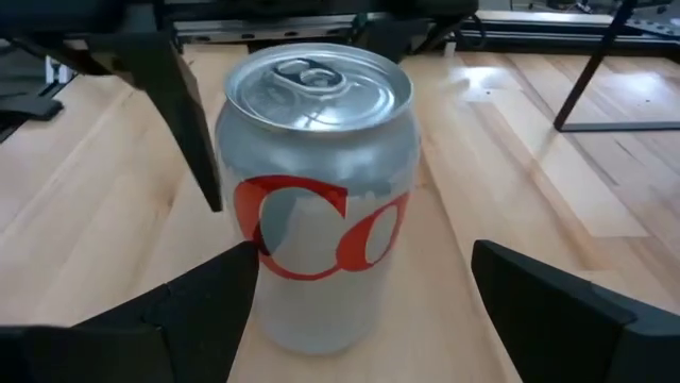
Q1. Depth of the spot at pixel (114,156) minus depth of the spot at pixel (185,139)?
A: 223 mm
B: 113 mm
A1. B

Q2. Can you tell how far the spot at pixel (497,222) is from the camera?
A: 145 mm
B: 91 mm
C: 229 mm
A2. C

Q3. Distance of the spot at pixel (514,221) from the lens?
A: 231 mm
B: 339 mm
A3. A

Q4. I'm wondering how far the spot at pixel (497,222) is from the spot at pixel (185,139).
A: 100 mm
B: 195 mm
A4. B

Q5. Q: distance between the spot at pixel (149,250) and the spot at pixel (514,221)?
A: 231 mm
B: 389 mm
A5. A

Q6. Estimate how far from the lens the spot at pixel (337,309) is.
A: 136 mm
B: 62 mm
A6. A

Q7. Has the spot at pixel (149,250) got more than 100 mm of space between it and the camera?
A: Yes
B: No
A7. A

Q8. In this picture, how far from the camera is the spot at pixel (440,361)?
A: 248 mm
B: 163 mm
A8. B

